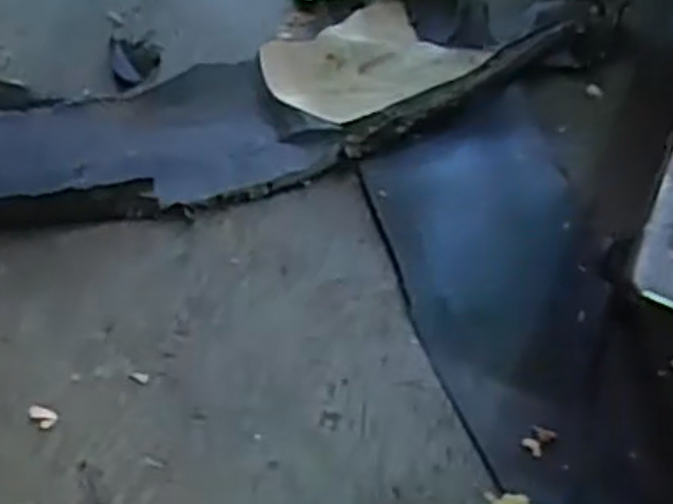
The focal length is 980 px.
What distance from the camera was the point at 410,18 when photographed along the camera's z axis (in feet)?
2.285

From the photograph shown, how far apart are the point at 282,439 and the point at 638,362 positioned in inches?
8.22

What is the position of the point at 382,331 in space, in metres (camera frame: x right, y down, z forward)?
(0.028, 0.048, 0.600)

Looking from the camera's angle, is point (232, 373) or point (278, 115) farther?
point (278, 115)

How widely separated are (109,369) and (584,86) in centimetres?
37.5

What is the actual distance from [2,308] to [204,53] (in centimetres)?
23.2

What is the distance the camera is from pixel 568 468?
1.835 feet

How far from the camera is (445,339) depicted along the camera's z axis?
0.596 m

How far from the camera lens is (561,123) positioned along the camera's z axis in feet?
2.214

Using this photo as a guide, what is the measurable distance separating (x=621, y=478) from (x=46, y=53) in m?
0.479

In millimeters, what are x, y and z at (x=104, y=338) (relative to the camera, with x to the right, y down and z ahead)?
(-144, 53, 599)

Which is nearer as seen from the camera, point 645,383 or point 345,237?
point 645,383

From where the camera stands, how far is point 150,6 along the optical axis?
2.359 ft

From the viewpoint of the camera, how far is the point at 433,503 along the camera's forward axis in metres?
0.555

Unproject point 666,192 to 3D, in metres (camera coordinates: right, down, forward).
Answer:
(0.124, -0.023, 0.373)

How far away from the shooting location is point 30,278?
61.8 cm

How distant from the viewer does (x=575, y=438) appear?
0.563 metres

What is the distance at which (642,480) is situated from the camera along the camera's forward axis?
21.83 inches

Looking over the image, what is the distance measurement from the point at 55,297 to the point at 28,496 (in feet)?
0.411

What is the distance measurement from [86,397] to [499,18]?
387 mm

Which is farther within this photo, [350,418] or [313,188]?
[313,188]
